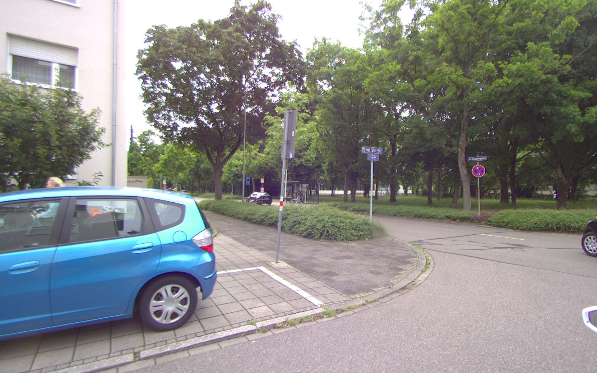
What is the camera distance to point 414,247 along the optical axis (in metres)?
8.23

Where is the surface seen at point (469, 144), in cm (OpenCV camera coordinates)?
(1193, -303, 2167)

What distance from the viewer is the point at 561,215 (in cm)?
1279

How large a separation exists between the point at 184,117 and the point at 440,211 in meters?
18.0

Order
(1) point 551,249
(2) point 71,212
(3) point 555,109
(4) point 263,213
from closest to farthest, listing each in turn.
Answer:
1. (2) point 71,212
2. (1) point 551,249
3. (4) point 263,213
4. (3) point 555,109

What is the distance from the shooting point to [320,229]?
961 centimetres

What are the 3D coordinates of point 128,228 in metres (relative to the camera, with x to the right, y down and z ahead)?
(-2.49, 0.55, 4.42)

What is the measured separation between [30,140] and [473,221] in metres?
17.3

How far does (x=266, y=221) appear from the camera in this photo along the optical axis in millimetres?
12497

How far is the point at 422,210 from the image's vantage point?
18162 mm

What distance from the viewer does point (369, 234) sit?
10.3m

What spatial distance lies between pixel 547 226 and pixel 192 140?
25.2 metres

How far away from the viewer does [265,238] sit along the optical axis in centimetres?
886

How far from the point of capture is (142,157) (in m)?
79.0

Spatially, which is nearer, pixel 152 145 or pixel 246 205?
pixel 246 205

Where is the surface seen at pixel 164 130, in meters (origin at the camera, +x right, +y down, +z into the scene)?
(-10.98, -4.48, 24.56)

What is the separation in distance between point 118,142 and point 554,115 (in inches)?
787

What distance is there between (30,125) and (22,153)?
26.5 inches

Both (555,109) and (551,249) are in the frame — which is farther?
(555,109)

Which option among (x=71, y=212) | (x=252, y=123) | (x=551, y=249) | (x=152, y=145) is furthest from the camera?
(x=152, y=145)

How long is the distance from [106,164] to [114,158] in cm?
30

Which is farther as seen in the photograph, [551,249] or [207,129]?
[207,129]

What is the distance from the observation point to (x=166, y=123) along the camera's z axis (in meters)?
24.1
